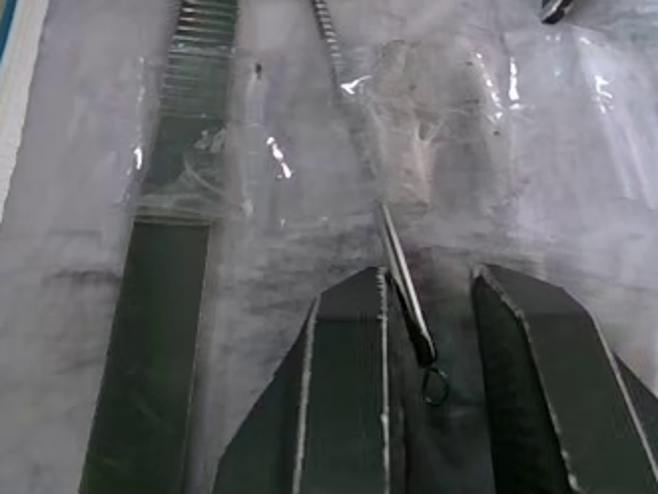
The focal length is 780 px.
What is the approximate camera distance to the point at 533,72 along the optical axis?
123 millimetres

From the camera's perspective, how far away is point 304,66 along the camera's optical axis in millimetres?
122

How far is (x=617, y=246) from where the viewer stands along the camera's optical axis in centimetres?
10.6

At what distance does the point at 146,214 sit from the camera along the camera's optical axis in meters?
0.107

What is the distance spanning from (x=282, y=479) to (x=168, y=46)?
0.080m

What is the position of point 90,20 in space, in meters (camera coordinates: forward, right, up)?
(0.126, -0.038, 0.036)

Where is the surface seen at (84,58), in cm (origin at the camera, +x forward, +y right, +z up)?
(12.2, -3.8, 2.9)

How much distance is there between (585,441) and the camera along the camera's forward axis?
6.4cm

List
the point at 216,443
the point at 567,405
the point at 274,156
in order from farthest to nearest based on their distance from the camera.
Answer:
1. the point at 274,156
2. the point at 216,443
3. the point at 567,405

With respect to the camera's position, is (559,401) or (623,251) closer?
(559,401)

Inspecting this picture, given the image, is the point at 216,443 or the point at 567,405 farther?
the point at 216,443

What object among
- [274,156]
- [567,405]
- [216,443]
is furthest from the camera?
[274,156]

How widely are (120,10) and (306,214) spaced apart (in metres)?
0.050

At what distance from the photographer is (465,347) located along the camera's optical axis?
3.94 inches

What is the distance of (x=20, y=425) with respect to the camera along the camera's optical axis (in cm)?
9.1

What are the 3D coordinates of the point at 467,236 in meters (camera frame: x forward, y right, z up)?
(0.106, 0.019, 0.001)

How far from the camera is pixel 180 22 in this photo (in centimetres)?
12.6

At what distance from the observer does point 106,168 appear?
11.0cm

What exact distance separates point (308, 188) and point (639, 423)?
5.7 centimetres

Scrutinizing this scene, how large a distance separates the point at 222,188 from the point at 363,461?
2.19 inches

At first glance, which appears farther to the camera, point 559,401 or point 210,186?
point 210,186

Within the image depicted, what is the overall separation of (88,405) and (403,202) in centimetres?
4.9

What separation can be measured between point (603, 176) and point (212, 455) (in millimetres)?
67
